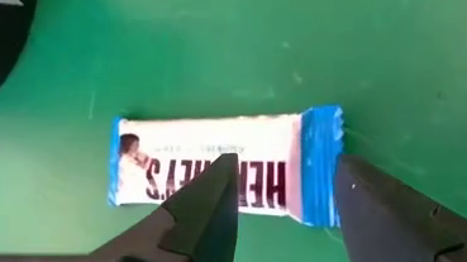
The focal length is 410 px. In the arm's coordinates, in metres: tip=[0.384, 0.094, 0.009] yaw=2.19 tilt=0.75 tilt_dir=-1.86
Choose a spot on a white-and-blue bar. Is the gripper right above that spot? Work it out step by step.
White-and-blue bar: pixel (265, 149)
Spot straight below the gripper: (302, 174)
Gap right in the image ≈ -0.011 m
Gap up in the image ≈ 0.007 m
Image right, in the arm's axes = (cos(yaw), sin(yaw)) = (cos(2.19), sin(2.19)) = (-0.580, 0.814)
Image up, in the arm's axes = (-sin(yaw), cos(yaw)) = (-0.814, -0.580)
Move = gap right × image right + gap up × image up = -0.011 × (-0.580, 0.814) + 0.007 × (-0.814, -0.580) = (0.001, -0.013) m
New position = tip + move = (0.384, 0.094) + (0.001, -0.013) = (0.385, 0.081) m
Length of the move = √(0.001² + (-0.013)²) = 0.013 m
Lined up (within 0.02 m)? 0.013 < 0.02, so yes
